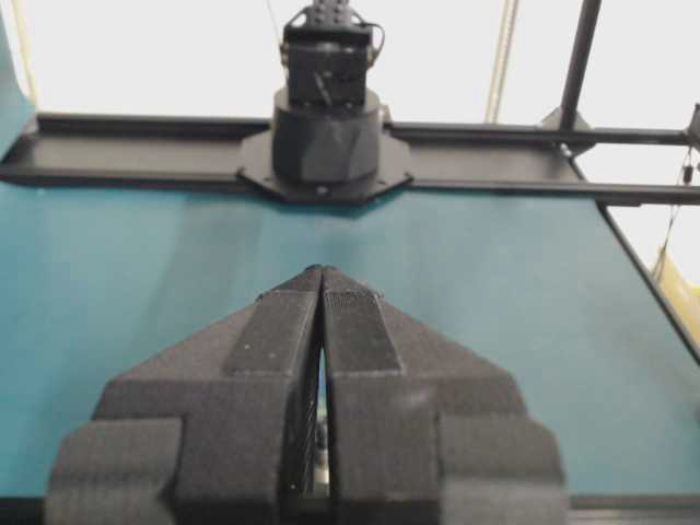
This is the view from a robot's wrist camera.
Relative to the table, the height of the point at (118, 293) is 0 mm.
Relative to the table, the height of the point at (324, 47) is 172 mm.
